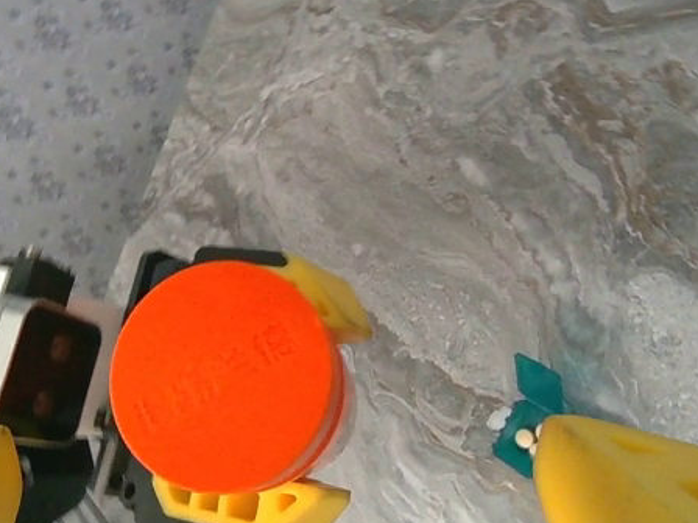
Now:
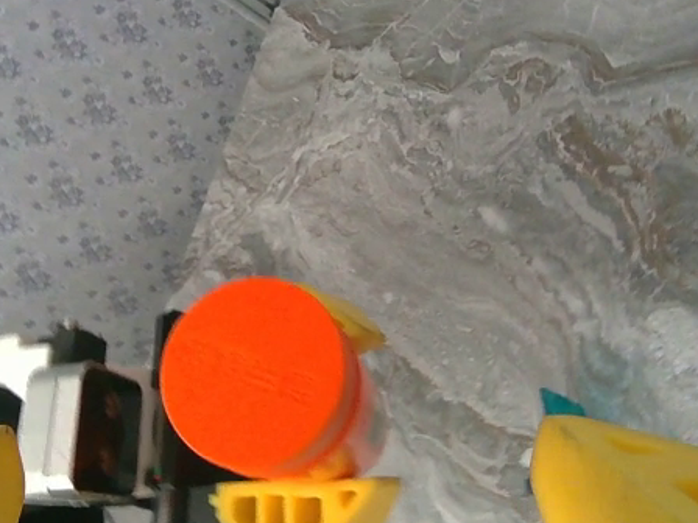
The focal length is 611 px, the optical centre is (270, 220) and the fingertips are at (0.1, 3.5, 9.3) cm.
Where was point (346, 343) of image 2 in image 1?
[329, 336]
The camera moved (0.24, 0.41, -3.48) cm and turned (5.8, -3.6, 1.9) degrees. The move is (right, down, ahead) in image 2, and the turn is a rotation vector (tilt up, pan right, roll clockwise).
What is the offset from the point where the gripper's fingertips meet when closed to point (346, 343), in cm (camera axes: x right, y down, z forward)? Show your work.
Same point in image 1: (329, 336)
Lens distortion: small
Corrected for the turn = (329, 336) rotated by (-5.8, 3.6, -1.9) degrees = (375, 400)
Shift in y = 400 - 343 = 57 px
Pixels from centre = 400 - 220 = 180 px
Depth = (focal length × move down - pixels from centre × move ahead) / shift = (611 × 0.41 - 180 × (-3.48)) / 57 = (250.51 - (-626.4)) / 57 = 876.91 / 57 = 15.4 cm
Right of the camera = (x - centre x) × depth / focal length = (346 - 270) × 15.4 / 611 = 1.9 cm
Down from the camera = (y - centre y) × depth / focal length = (343 - 220) × 15.4 / 611 = 3.1 cm
From the fingertips = (right, down, depth) - fingertips = (1.9, 3.1, 15.4) - (0.1, 3.5, 9.3) = (1.8, -0.4, 6.1) cm
Is that point where the fingertips would close? no
